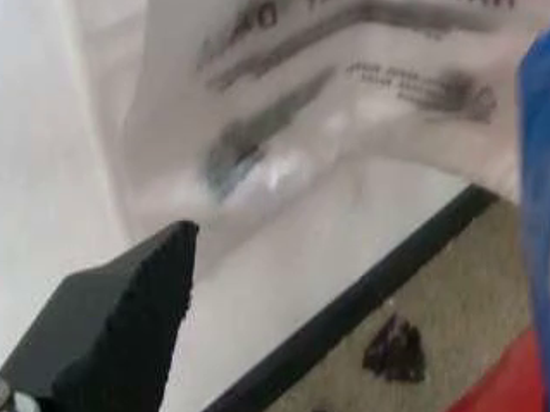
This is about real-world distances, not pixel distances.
Next, the distance between pixel (393, 354) and pixel (352, 378). Roughly is fine. Reply in plain English.
50 mm
Pixel (192, 197) nearer to the lens than pixel (345, 324)?
Yes.
Compute the depth of pixel (249, 183) in camera coordinates. Roughly is fine. Reply in plain English.
Around 373 mm.
Ranking pixel (393, 354) and pixel (356, 33) by distance from the camera, which comes out farther? Reply in plain English.
I'd go with pixel (393, 354).
depth of pixel (402, 312)
Roughly is fine. Reply in plain English.
Somewhere near 593 mm.
